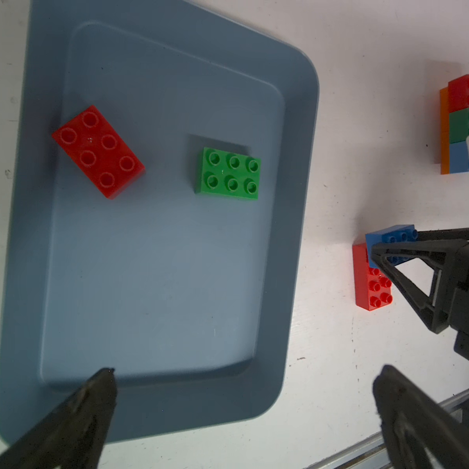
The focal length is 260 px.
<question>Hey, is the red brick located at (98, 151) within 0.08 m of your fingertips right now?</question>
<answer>No</answer>
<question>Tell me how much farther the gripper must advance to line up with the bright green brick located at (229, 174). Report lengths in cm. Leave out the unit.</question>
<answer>13.9</answer>
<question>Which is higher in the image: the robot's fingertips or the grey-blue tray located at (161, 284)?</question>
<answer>The grey-blue tray located at (161, 284)</answer>
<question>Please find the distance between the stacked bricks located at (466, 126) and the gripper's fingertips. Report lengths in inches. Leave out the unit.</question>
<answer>13.5</answer>
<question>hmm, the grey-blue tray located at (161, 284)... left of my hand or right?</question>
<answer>left</answer>
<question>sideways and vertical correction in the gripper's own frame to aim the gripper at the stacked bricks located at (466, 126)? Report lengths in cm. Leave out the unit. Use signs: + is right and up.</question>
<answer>(23.7, 5.4)</answer>
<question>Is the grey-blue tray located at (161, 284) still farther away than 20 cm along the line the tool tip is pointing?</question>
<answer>No</answer>
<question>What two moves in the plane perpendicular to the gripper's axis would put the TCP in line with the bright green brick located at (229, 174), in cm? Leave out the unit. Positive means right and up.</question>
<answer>(-1.4, 3.2)</answer>
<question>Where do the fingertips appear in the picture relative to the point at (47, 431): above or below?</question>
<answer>Above</answer>
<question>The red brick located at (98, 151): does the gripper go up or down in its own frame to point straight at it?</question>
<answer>up</answer>
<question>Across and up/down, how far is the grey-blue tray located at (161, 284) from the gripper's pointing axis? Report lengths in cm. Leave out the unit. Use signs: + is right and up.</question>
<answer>(-7.0, -4.4)</answer>
